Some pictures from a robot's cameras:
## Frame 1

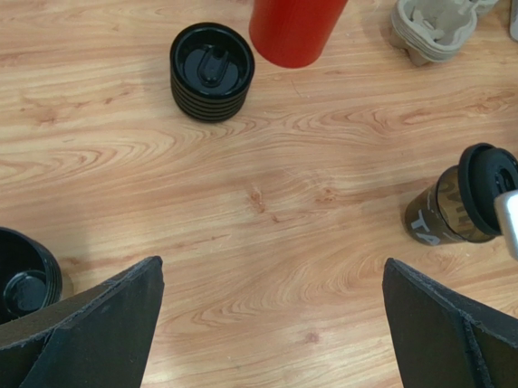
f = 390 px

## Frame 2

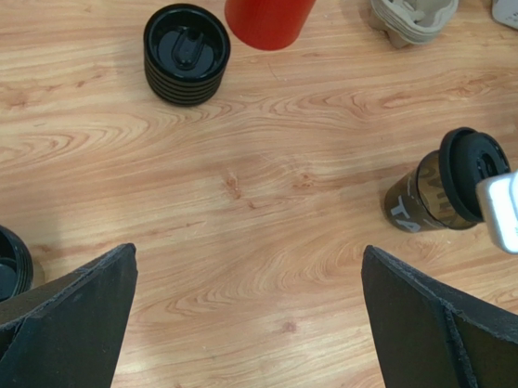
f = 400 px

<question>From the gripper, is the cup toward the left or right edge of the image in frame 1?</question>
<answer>right</answer>
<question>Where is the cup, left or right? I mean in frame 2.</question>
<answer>right</answer>
